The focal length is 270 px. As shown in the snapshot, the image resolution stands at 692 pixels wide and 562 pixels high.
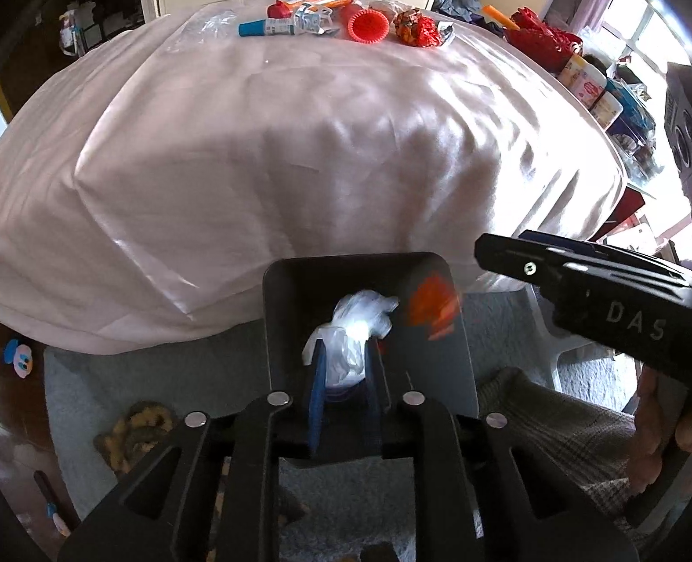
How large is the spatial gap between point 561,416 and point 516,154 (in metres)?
0.379

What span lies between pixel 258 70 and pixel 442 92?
0.125 metres

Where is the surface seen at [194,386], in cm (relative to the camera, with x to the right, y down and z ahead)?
(-25.6, 17.8, 38.2)

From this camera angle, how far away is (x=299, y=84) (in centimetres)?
12.6

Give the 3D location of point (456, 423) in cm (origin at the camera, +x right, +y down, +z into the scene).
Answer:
(3.2, 4.2, 6.6)

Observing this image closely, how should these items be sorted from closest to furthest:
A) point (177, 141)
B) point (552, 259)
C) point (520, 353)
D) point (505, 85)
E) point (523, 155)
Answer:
point (552, 259)
point (177, 141)
point (523, 155)
point (505, 85)
point (520, 353)

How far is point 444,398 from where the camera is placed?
8.89 inches

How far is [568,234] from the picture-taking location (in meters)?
0.282

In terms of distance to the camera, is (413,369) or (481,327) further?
(481,327)

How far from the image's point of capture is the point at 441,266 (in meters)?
0.278

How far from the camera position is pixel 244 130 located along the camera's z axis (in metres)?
0.112

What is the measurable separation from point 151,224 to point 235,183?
0.067 meters

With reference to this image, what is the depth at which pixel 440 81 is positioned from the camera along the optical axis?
6.04 inches

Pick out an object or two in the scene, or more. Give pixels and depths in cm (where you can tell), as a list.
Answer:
- dark bin (277, 329): 22.9 cm
- orange paper scrap (432, 310): 25.8 cm
- pink tablecloth (302, 150): 13.0 cm
- crumpled clear plastic wad (354, 329)

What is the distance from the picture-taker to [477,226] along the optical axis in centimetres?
23.1

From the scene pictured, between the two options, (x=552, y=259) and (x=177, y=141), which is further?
(x=177, y=141)

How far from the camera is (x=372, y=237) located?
238 millimetres

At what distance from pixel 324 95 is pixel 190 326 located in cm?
27.8
